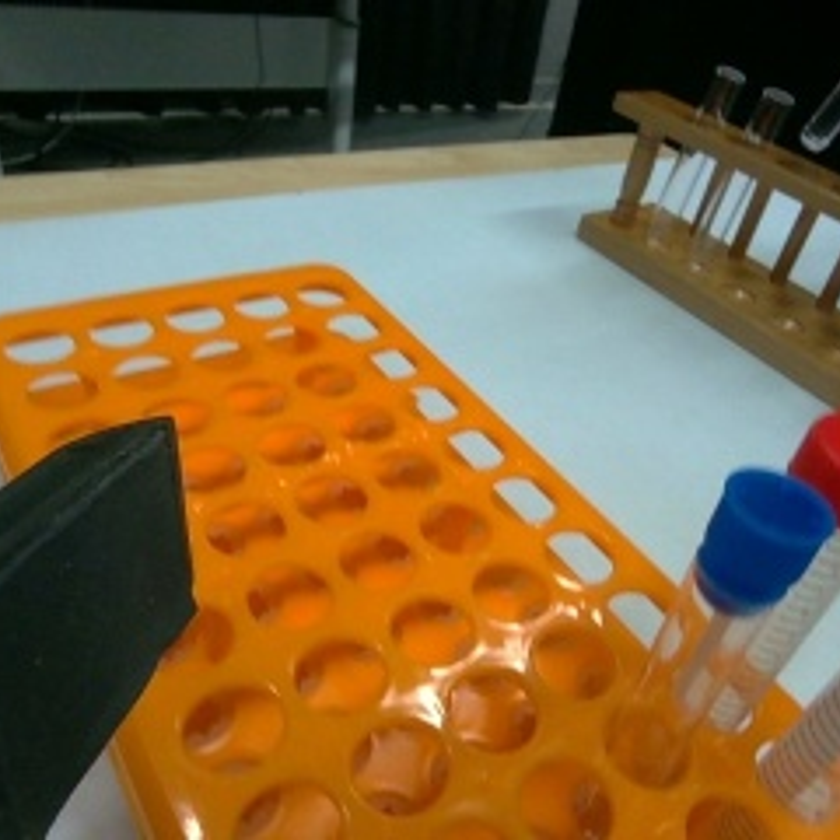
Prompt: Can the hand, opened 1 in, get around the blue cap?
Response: yes

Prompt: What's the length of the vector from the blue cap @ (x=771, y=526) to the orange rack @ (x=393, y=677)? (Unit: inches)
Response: ~3.3 in

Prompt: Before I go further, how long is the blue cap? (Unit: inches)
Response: ~0.9 in

